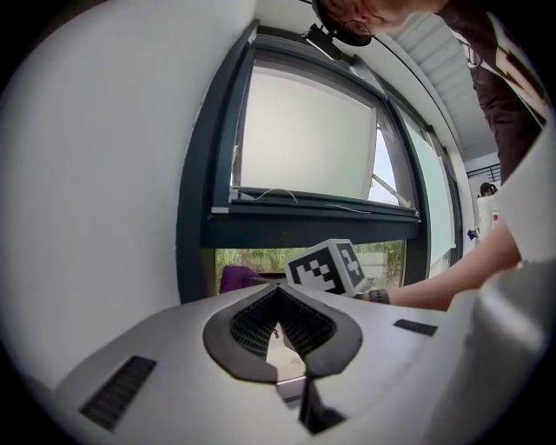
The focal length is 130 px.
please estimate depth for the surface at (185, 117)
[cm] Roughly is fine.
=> Maybe 16 centimeters.
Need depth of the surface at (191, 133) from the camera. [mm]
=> About 192 millimeters.
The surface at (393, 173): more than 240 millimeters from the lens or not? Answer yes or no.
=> Yes.
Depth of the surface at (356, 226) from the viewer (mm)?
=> Maybe 327 millimeters.
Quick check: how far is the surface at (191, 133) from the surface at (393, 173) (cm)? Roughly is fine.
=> The distance is about 89 centimeters.
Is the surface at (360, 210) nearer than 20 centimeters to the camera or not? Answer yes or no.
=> No.
